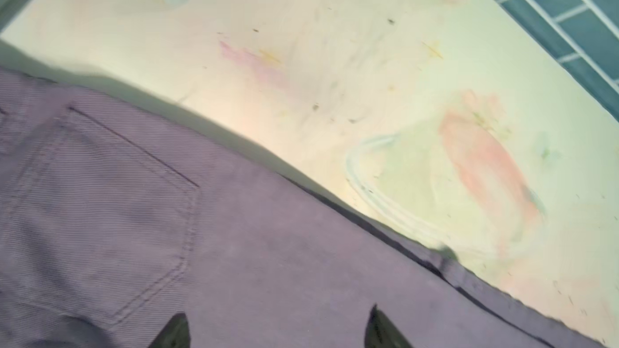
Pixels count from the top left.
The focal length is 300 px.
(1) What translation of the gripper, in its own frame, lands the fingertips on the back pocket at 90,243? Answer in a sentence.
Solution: The TCP reaches the back pocket at 90,243 after a tool-frame translation of 5.9 in left, 3.4 in down and 4.4 in forward.
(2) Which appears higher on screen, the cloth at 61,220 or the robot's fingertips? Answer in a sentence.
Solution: In the photo, the cloth at 61,220 appears higher than the robot's fingertips.
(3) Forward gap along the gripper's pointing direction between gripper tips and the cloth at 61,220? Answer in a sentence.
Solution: The remaining forward travel before the fingers are even with the cloth at 61,220 is 4.5 in.
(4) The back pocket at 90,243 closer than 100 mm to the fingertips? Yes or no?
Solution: no
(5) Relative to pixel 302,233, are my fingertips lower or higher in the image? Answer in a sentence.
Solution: In the image, the fingertips appear lower than pixel 302,233.
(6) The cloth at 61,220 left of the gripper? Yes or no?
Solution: yes
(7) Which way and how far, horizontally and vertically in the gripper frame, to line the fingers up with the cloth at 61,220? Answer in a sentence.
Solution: The sideways and vertical offset from the gripper's axis to the cloth at 61,220 is 6.6 in left and 2.7 in down.
